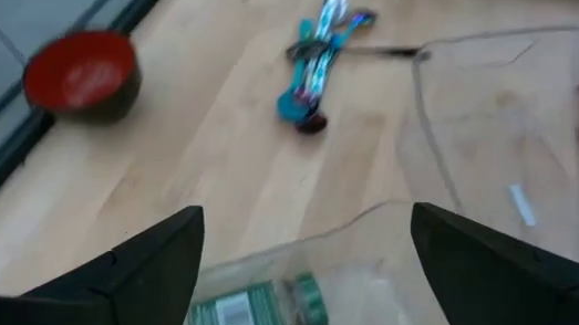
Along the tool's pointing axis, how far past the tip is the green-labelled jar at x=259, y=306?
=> 10.5 centimeters forward.
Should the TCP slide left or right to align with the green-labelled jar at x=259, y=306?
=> The green-labelled jar at x=259, y=306? left.
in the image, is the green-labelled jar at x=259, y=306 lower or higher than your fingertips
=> In the image, the green-labelled jar at x=259, y=306 appears lower than the fingertips.
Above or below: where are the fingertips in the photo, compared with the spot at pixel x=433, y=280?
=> In the photo, the fingertips are above the spot at pixel x=433, y=280.
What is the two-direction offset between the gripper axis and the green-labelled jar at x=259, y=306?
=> It's 1.9 centimeters left and 13.5 centimeters down in the gripper's frame.
